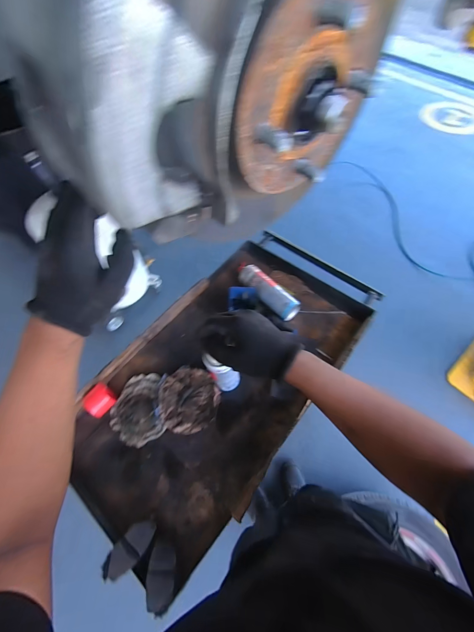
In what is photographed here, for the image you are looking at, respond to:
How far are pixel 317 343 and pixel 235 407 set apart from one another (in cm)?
28.8

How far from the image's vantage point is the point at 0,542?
24.6 cm

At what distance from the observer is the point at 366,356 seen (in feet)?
6.344

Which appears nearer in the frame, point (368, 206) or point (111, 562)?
point (111, 562)

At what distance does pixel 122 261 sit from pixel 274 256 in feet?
2.297

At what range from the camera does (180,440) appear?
0.651 meters

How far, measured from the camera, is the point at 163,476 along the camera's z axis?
62.1 centimetres

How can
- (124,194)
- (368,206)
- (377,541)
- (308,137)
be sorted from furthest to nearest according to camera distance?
(368,206), (377,541), (308,137), (124,194)

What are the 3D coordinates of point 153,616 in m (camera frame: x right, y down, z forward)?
(-0.145, 0.523, 0.471)

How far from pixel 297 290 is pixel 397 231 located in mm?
1616

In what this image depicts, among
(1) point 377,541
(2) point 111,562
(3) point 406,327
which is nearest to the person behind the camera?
(1) point 377,541

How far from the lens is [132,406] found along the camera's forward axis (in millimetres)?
686

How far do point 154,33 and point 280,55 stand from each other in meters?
0.093

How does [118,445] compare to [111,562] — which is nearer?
[111,562]

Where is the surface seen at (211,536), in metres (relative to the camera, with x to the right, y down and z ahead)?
(-0.053, 0.453, 0.554)

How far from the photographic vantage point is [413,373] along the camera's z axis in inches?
64.34

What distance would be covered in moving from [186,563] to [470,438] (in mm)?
1462

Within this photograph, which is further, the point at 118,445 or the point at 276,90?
the point at 118,445

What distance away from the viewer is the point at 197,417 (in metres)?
0.668

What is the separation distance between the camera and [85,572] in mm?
489

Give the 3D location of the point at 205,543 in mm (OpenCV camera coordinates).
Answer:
(-63, 459, 546)

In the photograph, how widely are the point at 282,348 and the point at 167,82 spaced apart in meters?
0.286

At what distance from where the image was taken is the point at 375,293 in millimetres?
796
